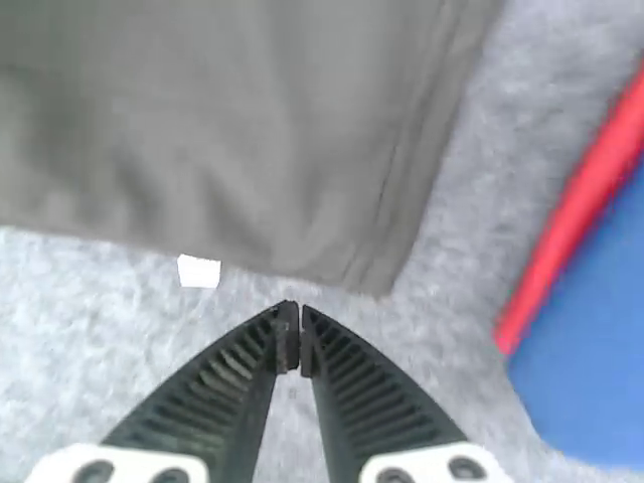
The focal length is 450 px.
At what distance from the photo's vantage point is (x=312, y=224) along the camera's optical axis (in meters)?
0.181

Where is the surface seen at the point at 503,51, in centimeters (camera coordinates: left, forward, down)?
(-6.0, 16.0, -6.7)

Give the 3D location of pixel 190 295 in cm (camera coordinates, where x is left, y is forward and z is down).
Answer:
(5.9, 19.1, 2.2)

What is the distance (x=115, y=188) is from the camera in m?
0.173

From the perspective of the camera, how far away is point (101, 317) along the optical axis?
0.633 ft

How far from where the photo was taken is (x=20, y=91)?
0.159 m

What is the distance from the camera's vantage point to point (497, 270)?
19.2cm

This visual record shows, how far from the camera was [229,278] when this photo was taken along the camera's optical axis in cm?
18.9

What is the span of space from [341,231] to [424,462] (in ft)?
0.382

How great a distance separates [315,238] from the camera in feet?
0.602

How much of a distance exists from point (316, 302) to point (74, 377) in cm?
11.4

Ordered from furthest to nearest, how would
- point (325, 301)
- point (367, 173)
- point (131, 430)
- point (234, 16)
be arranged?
point (325, 301)
point (367, 173)
point (234, 16)
point (131, 430)

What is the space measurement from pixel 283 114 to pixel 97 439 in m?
0.176

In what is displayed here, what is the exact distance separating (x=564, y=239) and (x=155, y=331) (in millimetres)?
171

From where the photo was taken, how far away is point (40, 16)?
0.491 ft

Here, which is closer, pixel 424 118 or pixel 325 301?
pixel 424 118

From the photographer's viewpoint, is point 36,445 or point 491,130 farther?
point 36,445

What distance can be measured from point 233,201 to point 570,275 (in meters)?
0.128

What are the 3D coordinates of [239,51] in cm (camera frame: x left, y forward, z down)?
(3.2, 15.7, -6.5)

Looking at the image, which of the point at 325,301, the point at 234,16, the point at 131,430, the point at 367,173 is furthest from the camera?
the point at 325,301

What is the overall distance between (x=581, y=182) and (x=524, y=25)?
0.060 meters

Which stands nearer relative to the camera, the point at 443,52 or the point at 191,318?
the point at 443,52

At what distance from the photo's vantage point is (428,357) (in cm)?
20.7
